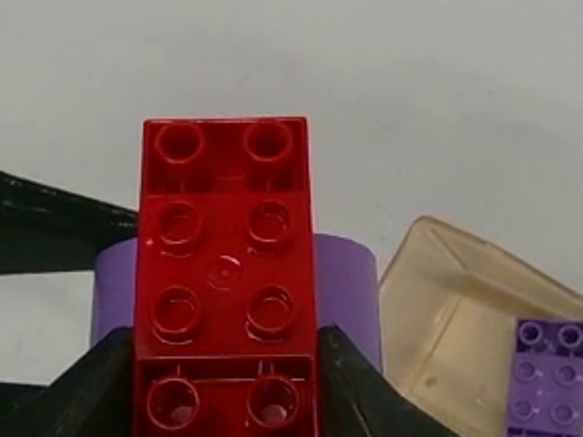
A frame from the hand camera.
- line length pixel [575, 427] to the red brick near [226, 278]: 9.1 inches
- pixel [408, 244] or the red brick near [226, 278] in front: The red brick near [226, 278]
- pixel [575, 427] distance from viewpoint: 12.4 inches
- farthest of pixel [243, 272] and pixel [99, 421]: Pixel [243, 272]
